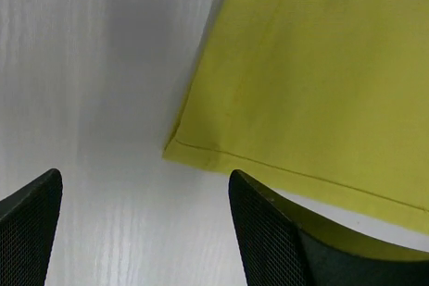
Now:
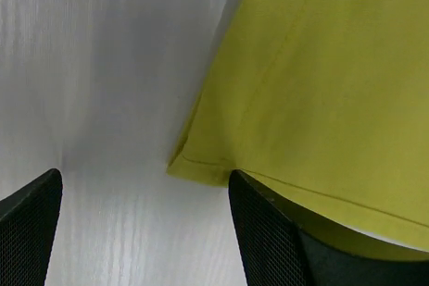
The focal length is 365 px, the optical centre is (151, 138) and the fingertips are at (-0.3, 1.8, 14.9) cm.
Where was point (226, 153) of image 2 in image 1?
[217, 138]
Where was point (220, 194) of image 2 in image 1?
[213, 178]
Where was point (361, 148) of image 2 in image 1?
[339, 131]
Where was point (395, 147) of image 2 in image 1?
[368, 130]
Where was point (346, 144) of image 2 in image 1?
[325, 128]
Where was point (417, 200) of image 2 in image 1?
[391, 178]
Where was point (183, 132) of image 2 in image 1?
[176, 118]
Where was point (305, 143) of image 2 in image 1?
[288, 127]
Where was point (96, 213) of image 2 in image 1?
[97, 198]
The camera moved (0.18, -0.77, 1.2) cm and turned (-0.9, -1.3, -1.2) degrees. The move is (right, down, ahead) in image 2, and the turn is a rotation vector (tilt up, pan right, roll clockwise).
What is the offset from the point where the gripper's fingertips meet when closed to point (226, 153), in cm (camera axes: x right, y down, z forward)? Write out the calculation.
In image 1: (217, 138)
Lens distortion: small
Without the rotation = (217, 138) rotated by (0.9, 1.3, 1.2) degrees = (226, 134)
Parallax in y = 134 - 153 = -19 px
Pixels from centre = 134 - 138 = -4 px
Depth = (focal length * move down - pixels from centre * move ahead) / parallax = (365 * (-0.77) - (-4) * 1.2) / (-19) = (-281.05 - (-4.8)) / (-19) = -276.25 / (-19) = 14.5 cm
Right of the camera = (x - centre x) * depth / focal length = (226 - 151) * 14.5 / 365 = 3.0 cm
Down from the camera = (y - centre y) * depth / focal length = (153 - 138) * 14.5 / 365 = 0.6 cm
From the fingertips = (right, down, depth) - fingertips = (3.0, 0.6, 14.5) - (-0.3, 1.8, 14.9) = (3.3, -1.2, -0.4) cm
Between the fingers? maybe
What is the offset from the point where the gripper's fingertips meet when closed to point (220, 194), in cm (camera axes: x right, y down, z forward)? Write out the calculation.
In image 1: (213, 178)
Lens distortion: small
Without the rotation = (213, 178) rotated by (0.9, 1.3, 1.2) degrees = (221, 174)
Parallax in y = 174 - 194 = -20 px
Pixels from centre = 174 - 138 = 36 px
Depth = (focal length * move down - pixels from centre * move ahead) / parallax = (365 * (-0.77) - 36 * 1.2) / (-20) = (-281.05 - 43.2) / (-20) = -324.25 / (-20) = 16.2 cm
Right of the camera = (x - centre x) * depth / focal length = (220 - 151) * 16.2 / 365 = 3.1 cm
Down from the camera = (y - centre y) * depth / focal length = (194 - 138) * 16.2 / 365 = 2.5 cm
From the fingertips = (right, down, depth) - fingertips = (3.1, 2.5, 16.2) - (-0.3, 1.8, 14.9) = (3.4, 0.7, 1.3) cm
Between the fingers? maybe
